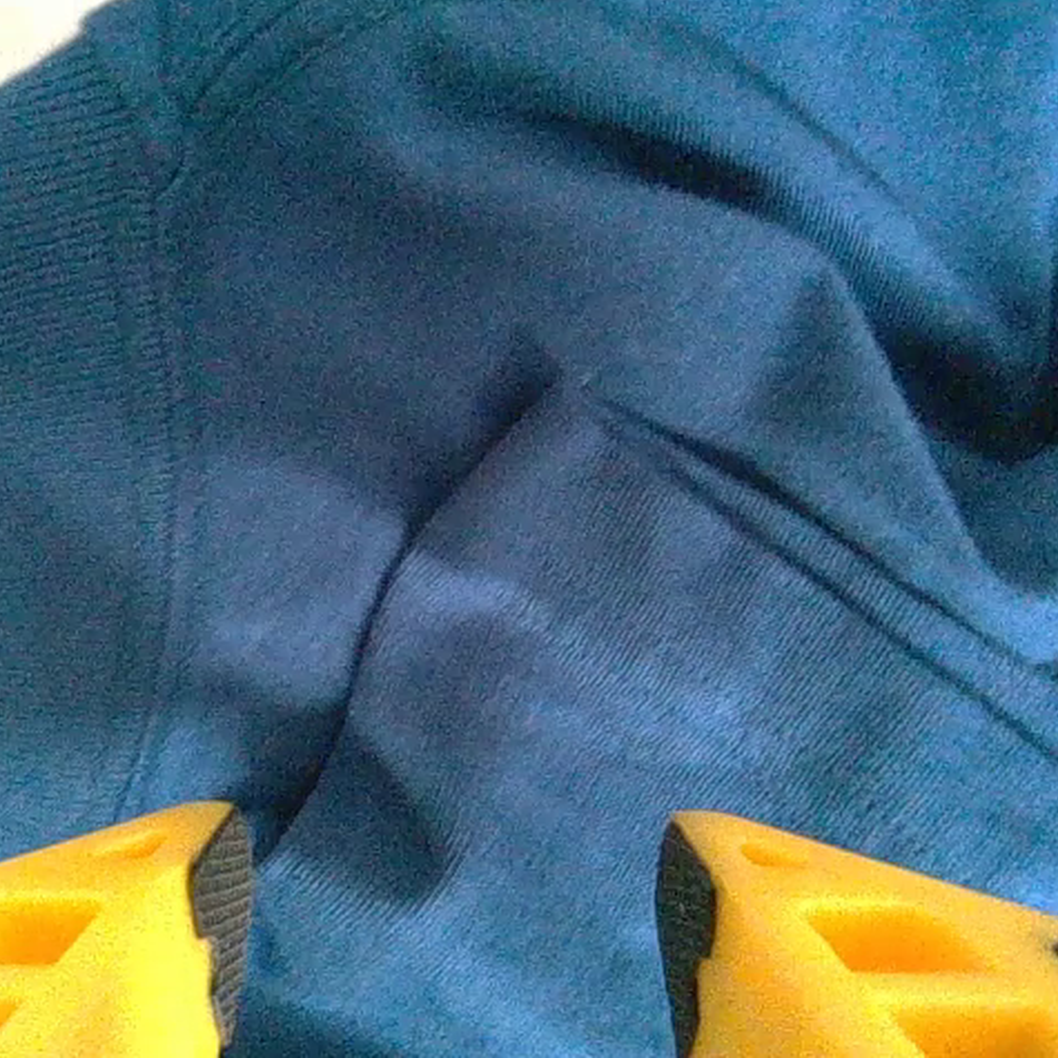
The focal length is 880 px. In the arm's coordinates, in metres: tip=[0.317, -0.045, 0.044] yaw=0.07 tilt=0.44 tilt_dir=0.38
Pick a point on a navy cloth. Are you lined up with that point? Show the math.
Navy cloth: pixel (517, 424)
Spot straight below the gripper: (377, 738)
Offset right in the image ≈ 0.018 m
Offset up in the image ≈ 0.041 m
Image right, in the arm's axes = (cos(yaw), sin(yaw)) = (cos(0.07), sin(0.07)) = (0.998, 0.070)
Image up, in the arm's axes = (-sin(yaw), cos(yaw)) = (-0.070, 0.998)
Move = offset right × image right + offset up × image up = 0.018 × (0.998, 0.070) + 0.041 × (-0.070, 0.998) = (0.015, 0.042) m
Goal = tip + move = (0.317, -0.045) + (0.015, 0.042) = (0.332, -0.003) m
Length of the move = √(0.015² + 0.042²) = 0.045 m
Lined up (within 0.02 m)? 0.045 ≥ 0.02, so no
